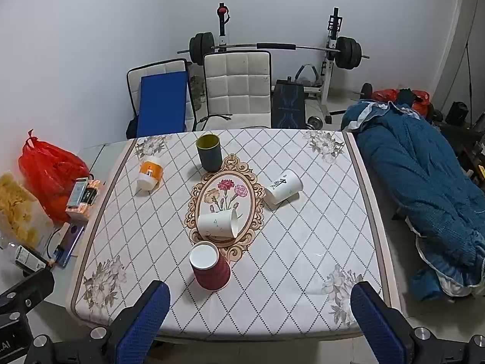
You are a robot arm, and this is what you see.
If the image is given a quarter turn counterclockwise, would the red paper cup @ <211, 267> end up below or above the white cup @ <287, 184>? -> below
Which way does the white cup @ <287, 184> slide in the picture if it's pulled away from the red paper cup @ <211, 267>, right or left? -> right
